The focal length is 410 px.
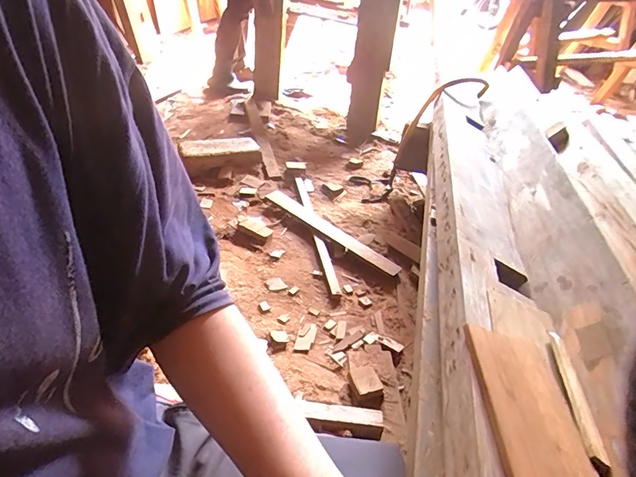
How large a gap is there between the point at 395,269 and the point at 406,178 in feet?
1.711

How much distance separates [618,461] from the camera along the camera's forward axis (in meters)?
0.423

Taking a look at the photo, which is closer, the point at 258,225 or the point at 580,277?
the point at 580,277

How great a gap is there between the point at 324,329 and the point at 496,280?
0.438m

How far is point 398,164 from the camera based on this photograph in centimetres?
143.0

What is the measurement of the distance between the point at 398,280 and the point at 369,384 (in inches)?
13.91

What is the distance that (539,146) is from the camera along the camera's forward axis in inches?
35.78

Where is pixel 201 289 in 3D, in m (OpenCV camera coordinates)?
(-0.102, 0.045, 0.358)

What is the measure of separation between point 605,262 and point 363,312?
1.727 ft

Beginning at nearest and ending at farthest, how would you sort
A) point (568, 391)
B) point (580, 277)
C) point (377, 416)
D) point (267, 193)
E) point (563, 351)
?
point (568, 391)
point (563, 351)
point (580, 277)
point (377, 416)
point (267, 193)

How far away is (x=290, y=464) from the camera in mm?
294

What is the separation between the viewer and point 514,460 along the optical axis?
37.5cm

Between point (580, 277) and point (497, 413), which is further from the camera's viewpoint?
point (580, 277)

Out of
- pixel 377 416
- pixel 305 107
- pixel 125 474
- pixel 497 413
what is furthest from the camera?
pixel 305 107

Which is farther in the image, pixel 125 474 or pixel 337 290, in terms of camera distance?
pixel 337 290

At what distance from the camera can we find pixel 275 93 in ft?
6.626

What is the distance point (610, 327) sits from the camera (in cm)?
50.8

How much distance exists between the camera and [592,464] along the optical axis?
40.2 cm

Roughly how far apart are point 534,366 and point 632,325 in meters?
0.128

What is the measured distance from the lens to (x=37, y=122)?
20.4cm

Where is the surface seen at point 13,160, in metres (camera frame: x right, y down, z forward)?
(-0.145, -0.037, 0.194)

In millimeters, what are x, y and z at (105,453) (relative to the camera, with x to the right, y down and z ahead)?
(-173, 175, 331)

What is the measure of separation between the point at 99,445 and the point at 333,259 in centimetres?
85.1
